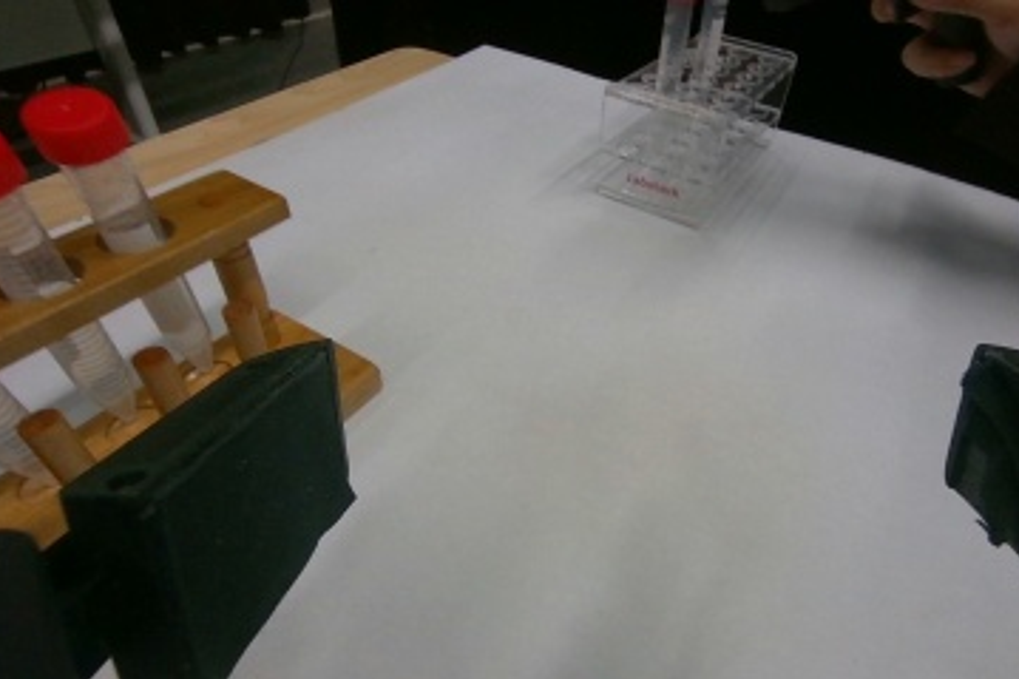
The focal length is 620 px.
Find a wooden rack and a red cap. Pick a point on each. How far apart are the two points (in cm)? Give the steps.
Wooden rack: pixel (217, 211), depth ~ 21.5 cm
Red cap: pixel (72, 117), depth ~ 16.2 cm
Offset across the image ~ 1.5 cm
Depth offset = 21.5 - 16.2 = 5.3 cm
Distance = sqrt(offset across the image**2 + depth offset**2) = sqrt(1.5**2 + 5.3**2) = 5.5 cm
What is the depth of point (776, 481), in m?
0.259
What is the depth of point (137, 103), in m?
1.494
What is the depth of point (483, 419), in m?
0.269
